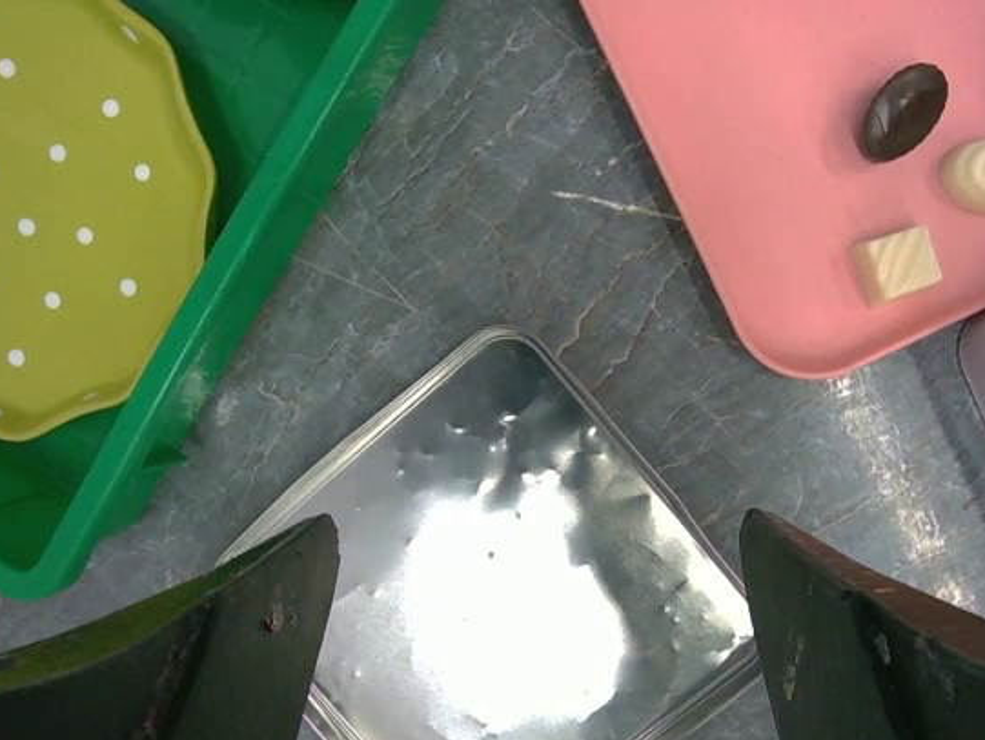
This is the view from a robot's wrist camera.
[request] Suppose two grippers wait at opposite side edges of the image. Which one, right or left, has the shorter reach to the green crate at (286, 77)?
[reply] left
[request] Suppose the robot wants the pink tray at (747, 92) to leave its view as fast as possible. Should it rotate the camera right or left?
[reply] left
